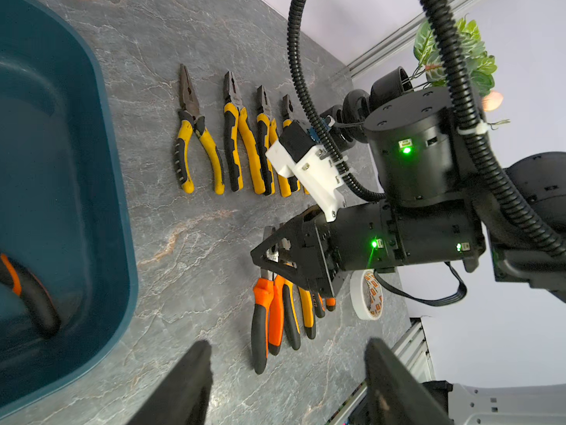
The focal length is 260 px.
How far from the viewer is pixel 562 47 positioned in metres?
0.528

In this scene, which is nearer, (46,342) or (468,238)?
(468,238)

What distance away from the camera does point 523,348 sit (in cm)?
58.1

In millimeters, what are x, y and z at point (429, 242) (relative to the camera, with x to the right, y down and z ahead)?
(103, 19, 186)

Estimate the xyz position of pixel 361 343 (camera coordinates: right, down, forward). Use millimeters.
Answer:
(147, 228, 497)

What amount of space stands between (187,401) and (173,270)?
0.217 metres

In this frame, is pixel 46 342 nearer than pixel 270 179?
Yes

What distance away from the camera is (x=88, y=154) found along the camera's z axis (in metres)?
0.217

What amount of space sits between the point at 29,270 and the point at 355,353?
0.467 m

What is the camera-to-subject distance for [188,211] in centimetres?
30.4

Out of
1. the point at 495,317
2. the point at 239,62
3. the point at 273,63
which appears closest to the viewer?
the point at 239,62

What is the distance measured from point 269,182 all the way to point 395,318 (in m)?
0.465

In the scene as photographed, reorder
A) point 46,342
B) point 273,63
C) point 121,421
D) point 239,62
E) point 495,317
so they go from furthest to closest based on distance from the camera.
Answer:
point 495,317
point 273,63
point 239,62
point 121,421
point 46,342

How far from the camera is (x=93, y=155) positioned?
0.695ft

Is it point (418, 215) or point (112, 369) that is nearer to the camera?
point (418, 215)

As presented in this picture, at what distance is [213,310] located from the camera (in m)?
0.300

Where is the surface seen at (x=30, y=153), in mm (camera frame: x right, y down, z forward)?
(-203, -45, 210)

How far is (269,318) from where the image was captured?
1.040ft

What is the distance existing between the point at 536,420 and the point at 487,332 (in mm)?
380

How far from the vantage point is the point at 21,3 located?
0.178m

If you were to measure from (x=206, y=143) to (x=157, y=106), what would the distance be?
2.61 inches

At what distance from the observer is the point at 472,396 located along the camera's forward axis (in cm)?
36.0

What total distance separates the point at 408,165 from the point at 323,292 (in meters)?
0.113
